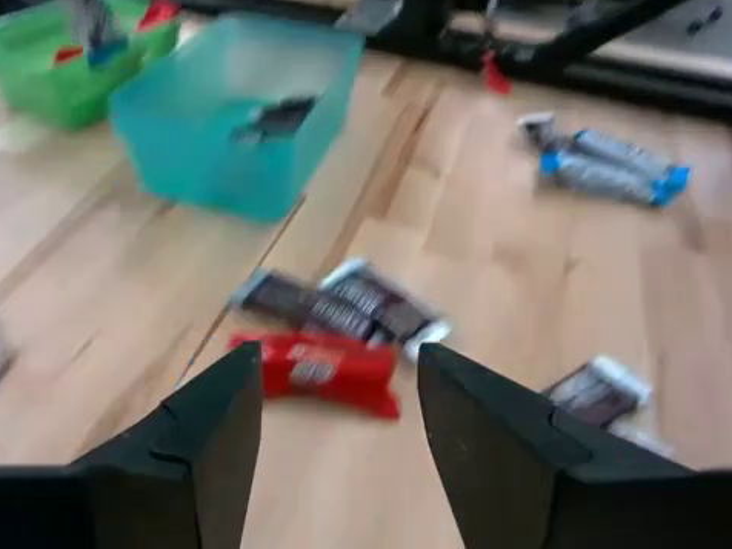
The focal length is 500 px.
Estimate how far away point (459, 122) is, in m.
0.443
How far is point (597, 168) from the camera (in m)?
0.370
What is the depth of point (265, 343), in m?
0.238
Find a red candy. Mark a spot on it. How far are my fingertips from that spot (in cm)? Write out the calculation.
Where the fingertips would meet: pixel (342, 363), depth ≈ 11.0 cm
Red candy: pixel (320, 365), depth ≈ 23.1 cm
Ahead = object depth - fingertip depth = 23.1 - 11.0 = 12.1 cm
Right of the fingertips ≈ 0.1 cm
Down from the fingertips ≈ 2.2 cm
Total distance = √(ahead² + right² + down²) = √(12.1² + 0.1² + 2.2²) = 12.3 cm
